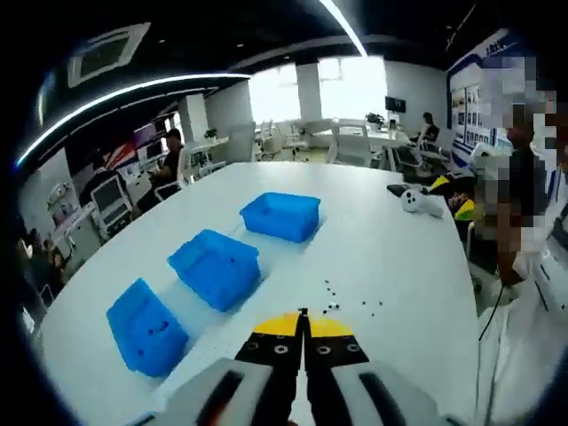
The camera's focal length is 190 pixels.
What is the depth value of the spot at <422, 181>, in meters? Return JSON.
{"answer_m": 0.634}
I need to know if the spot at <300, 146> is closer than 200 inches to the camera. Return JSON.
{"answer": true}
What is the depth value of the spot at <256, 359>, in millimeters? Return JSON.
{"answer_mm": 63}
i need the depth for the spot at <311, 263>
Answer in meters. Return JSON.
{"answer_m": 0.357}
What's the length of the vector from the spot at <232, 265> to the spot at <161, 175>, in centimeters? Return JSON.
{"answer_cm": 186.8}
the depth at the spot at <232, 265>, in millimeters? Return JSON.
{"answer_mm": 364}
